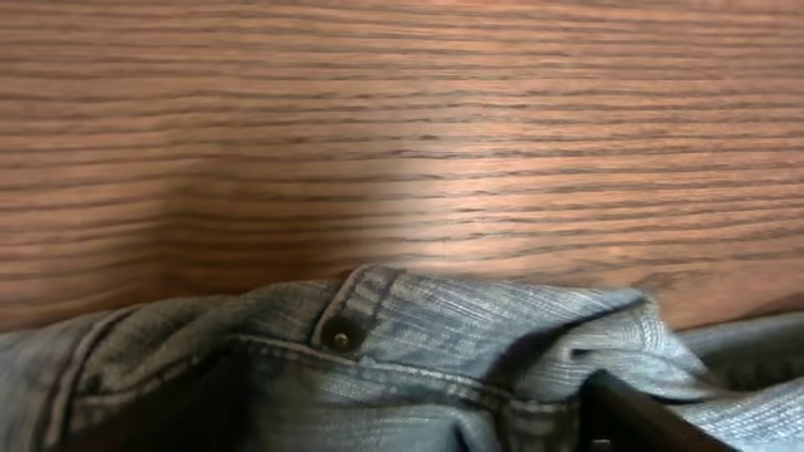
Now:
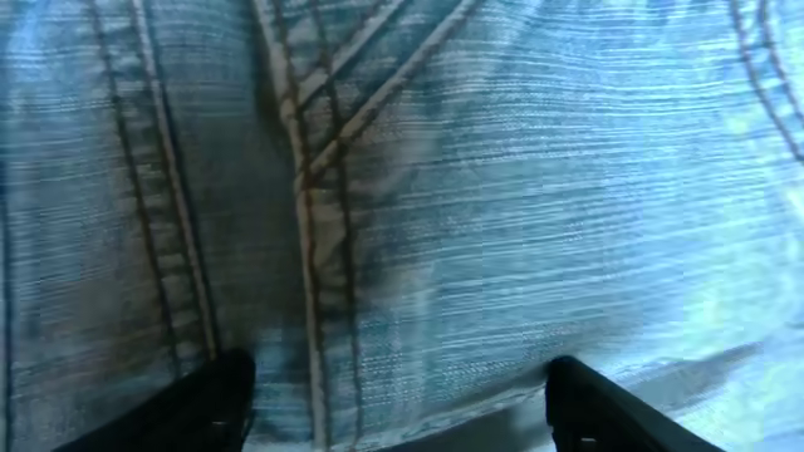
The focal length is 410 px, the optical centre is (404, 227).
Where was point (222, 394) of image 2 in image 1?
on the gripper
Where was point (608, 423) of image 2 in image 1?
on the gripper
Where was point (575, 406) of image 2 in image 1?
on the gripper
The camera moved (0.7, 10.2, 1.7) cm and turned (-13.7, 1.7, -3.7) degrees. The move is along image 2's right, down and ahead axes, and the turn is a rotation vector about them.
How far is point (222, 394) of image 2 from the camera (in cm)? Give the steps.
Same point in image 1: it moves with the camera, so can't triangulate
Estimated depth ≈ 7.9 cm
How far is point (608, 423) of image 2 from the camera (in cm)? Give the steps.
Same point in image 1: it moves with the camera, so can't triangulate
Estimated depth ≈ 7.0 cm
